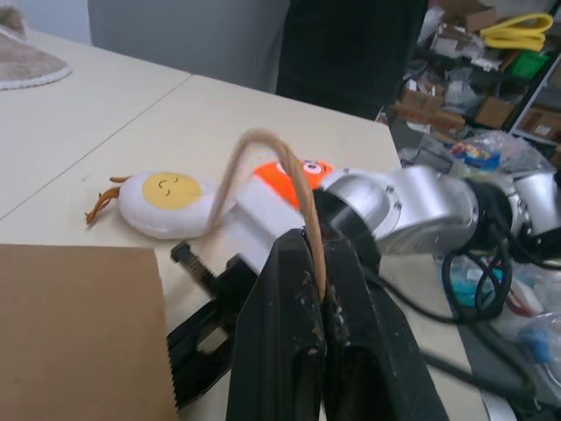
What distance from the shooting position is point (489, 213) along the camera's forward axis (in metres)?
0.27

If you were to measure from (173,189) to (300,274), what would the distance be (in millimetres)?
248

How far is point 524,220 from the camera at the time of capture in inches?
10.34

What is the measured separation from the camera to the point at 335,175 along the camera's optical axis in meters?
0.23

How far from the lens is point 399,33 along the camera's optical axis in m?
0.85

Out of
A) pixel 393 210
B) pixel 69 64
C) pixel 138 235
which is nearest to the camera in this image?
pixel 393 210

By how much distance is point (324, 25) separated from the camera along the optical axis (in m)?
0.85

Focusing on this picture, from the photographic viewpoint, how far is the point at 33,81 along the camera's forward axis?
0.46 meters

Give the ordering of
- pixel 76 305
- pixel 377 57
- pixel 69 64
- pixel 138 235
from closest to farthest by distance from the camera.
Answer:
pixel 76 305, pixel 138 235, pixel 69 64, pixel 377 57

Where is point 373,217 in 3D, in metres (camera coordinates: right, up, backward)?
(0.058, -0.004, -0.217)

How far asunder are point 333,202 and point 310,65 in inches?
30.60

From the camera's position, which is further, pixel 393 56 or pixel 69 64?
pixel 393 56

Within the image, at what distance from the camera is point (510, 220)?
0.868 feet

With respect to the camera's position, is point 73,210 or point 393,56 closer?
point 73,210

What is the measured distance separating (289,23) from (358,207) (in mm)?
820

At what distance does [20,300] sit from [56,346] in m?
0.02

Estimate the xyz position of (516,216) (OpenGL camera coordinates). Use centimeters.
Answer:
(18.2, -0.3, -26.4)

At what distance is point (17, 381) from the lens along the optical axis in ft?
0.33

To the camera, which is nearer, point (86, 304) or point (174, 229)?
point (86, 304)

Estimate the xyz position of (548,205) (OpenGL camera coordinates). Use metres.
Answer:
(0.200, 0.005, -0.255)

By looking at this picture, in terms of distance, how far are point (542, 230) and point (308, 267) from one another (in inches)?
10.49

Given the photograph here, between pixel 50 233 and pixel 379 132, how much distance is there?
546mm

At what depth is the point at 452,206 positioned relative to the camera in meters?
0.24
